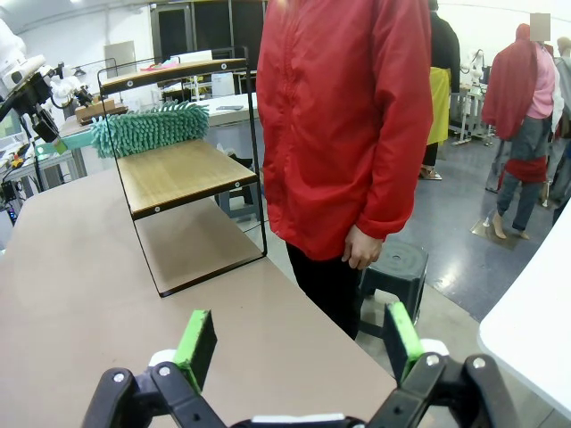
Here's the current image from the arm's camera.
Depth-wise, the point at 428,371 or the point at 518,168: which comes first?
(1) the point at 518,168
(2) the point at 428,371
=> (2) the point at 428,371
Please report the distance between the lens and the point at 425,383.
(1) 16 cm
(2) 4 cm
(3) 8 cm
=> (3) 8 cm
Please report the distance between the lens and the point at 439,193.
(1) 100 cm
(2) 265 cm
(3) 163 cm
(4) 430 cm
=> (2) 265 cm
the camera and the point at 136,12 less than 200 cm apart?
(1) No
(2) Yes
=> (1) No
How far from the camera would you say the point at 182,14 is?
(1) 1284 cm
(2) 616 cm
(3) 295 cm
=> (2) 616 cm
